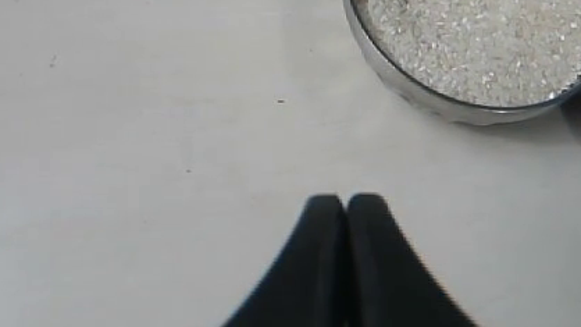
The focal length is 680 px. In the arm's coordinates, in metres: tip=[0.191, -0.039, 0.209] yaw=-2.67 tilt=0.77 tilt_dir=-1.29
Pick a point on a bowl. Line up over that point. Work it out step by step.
Bowl: at (360, 28)
Spot straight below the gripper: (254, 311)
Gap right in the picture ≈ 0.040 m
Gap up in the picture ≈ 0.120 m
Picture right, in the arm's axes = (cos(yaw), sin(yaw)) = (cos(-2.67), sin(-2.67)) = (-0.891, -0.454)
Picture up, in the arm's axes = (-sin(yaw), cos(yaw)) = (0.454, -0.891)
Move = gap right · picture right + gap up · picture up = 0.040 · (-0.891, -0.454) + 0.120 · (0.454, -0.891) = (0.019, -0.125) m
Goal = tip + move = (0.191, -0.039) + (0.019, -0.125) = (0.210, -0.164) m
Distance to move = √(0.019² + (-0.125)²) = 0.126 m
Already lined up (within 0.02 m)? 0.126 ≥ 0.02, so no
